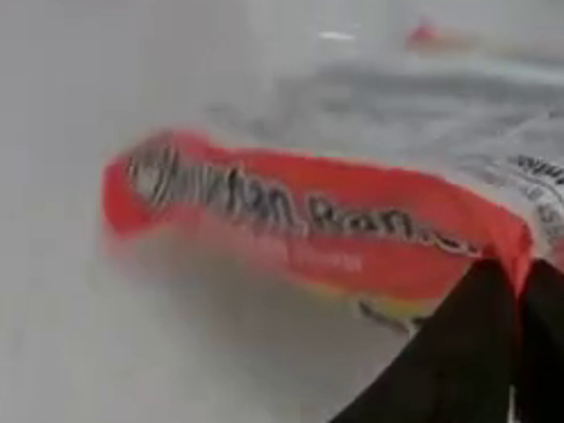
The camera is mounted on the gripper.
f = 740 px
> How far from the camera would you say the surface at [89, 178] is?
About 21.7 centimetres.
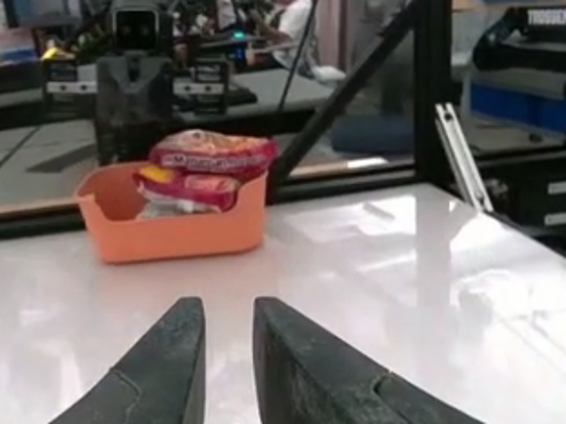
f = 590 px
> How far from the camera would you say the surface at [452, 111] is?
About 78.6 centimetres.
